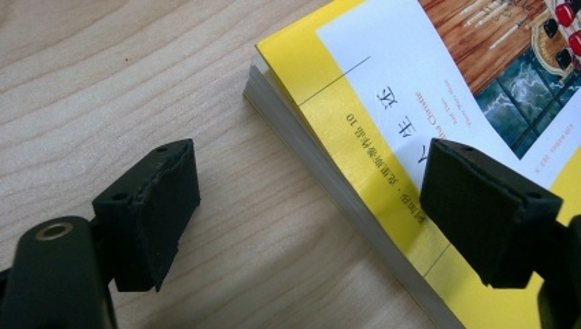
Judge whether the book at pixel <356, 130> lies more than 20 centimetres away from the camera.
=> No.
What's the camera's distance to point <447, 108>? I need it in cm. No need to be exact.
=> 11
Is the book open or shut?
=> The book is shut and lying flat.
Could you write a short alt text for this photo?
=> Two black gripper fingers hover over a yellow and white paperback with Chinese text on a pale wooden surface.
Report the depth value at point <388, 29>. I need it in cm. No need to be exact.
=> 10
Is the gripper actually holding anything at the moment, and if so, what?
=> No, it isn't holding anything
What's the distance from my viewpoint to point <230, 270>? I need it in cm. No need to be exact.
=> 10
